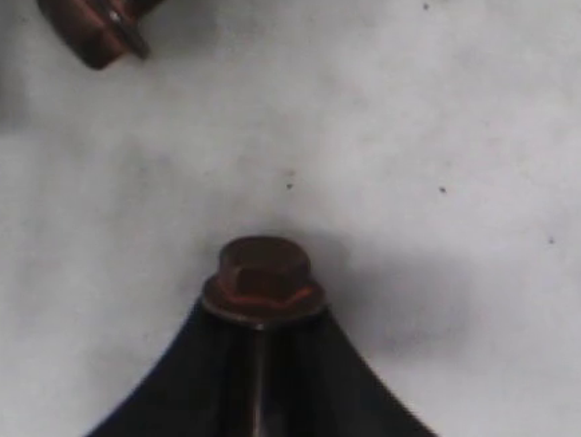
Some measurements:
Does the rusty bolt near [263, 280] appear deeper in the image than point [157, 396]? Yes
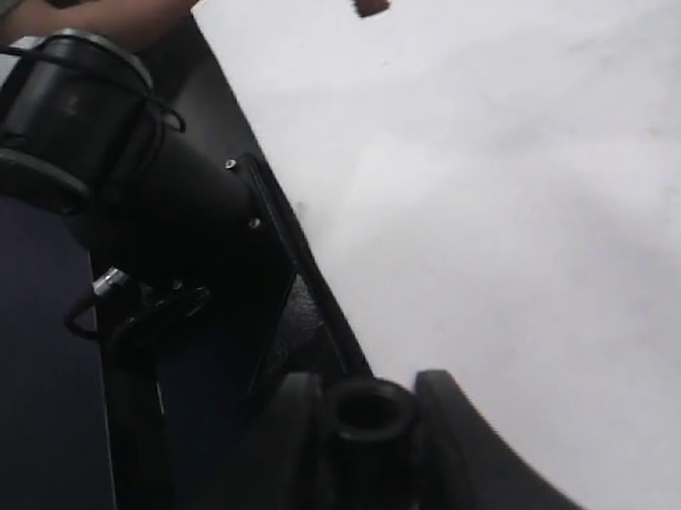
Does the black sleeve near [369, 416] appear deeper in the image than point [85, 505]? No
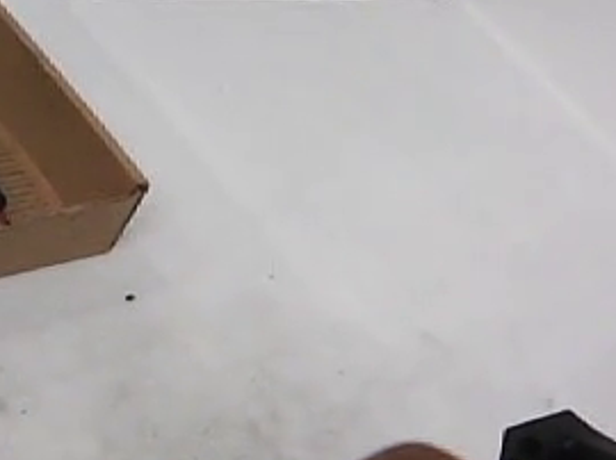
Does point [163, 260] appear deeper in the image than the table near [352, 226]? No
